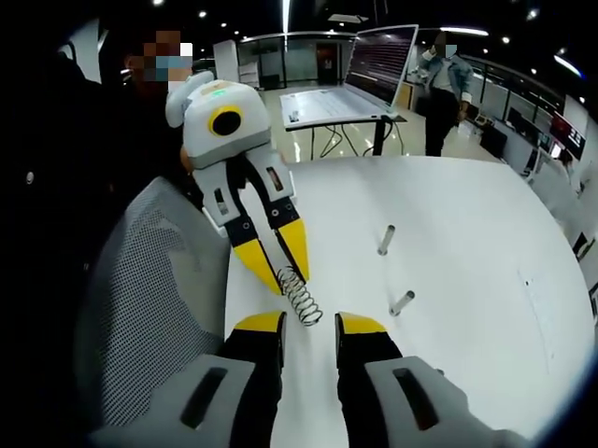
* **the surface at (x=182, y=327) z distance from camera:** 0.20 m
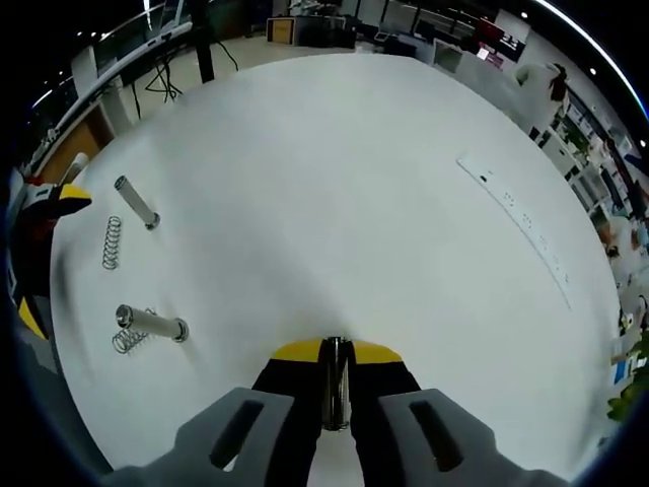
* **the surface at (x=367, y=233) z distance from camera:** 0.16 m
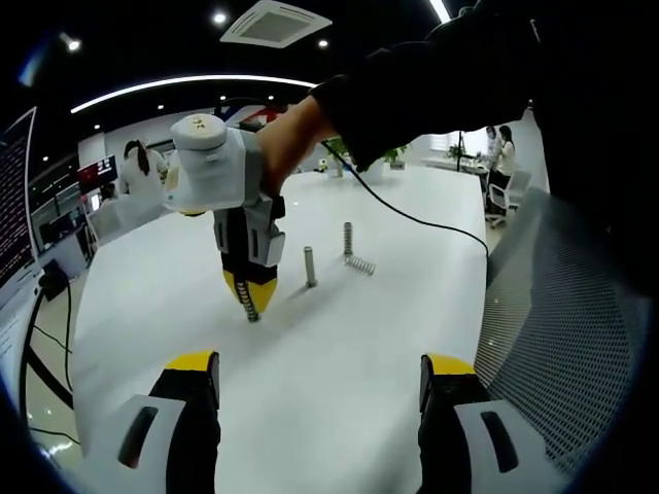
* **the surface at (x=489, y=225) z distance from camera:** 2.46 m
